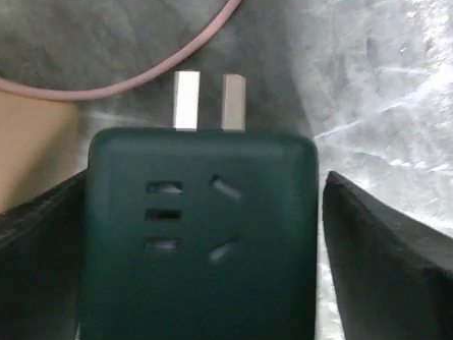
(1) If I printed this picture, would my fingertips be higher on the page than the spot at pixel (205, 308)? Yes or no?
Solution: Yes.
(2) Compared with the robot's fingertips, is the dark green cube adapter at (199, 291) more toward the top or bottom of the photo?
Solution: Bottom.
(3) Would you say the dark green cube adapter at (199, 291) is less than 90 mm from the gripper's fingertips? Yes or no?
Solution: Yes.
